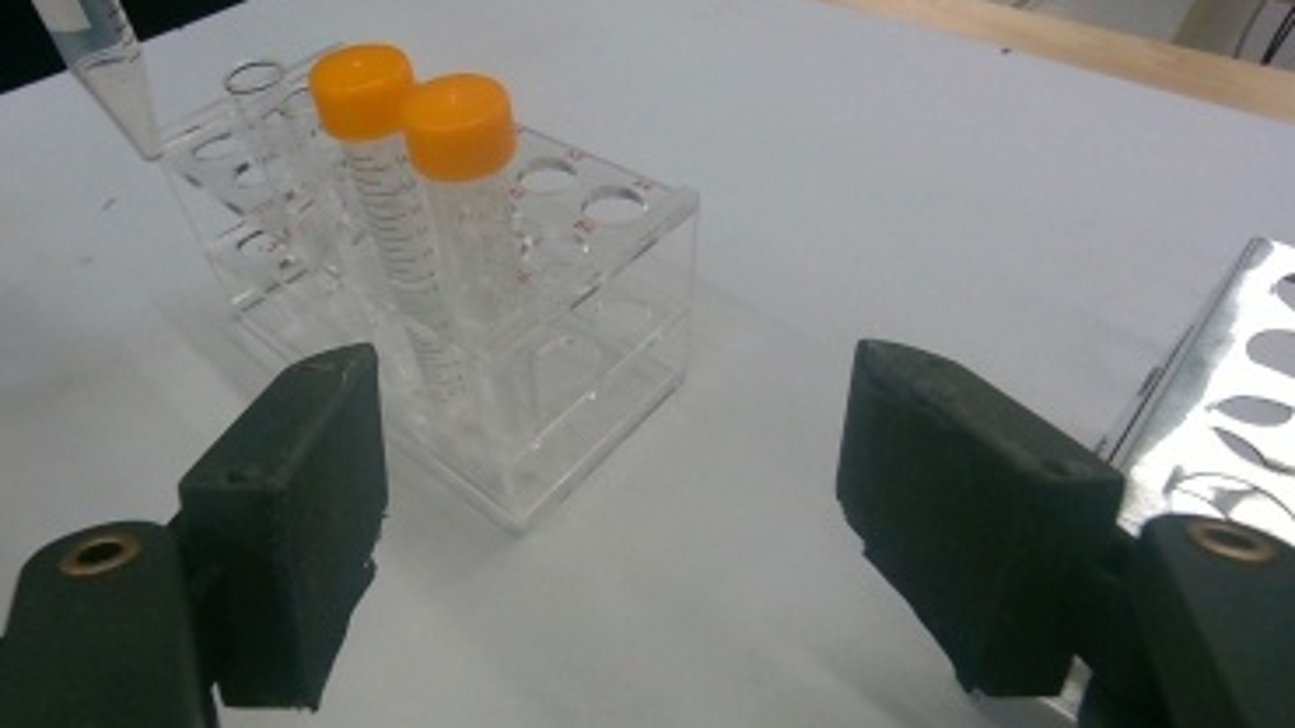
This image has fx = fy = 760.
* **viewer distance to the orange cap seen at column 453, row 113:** 138 mm
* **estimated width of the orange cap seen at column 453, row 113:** 19 mm
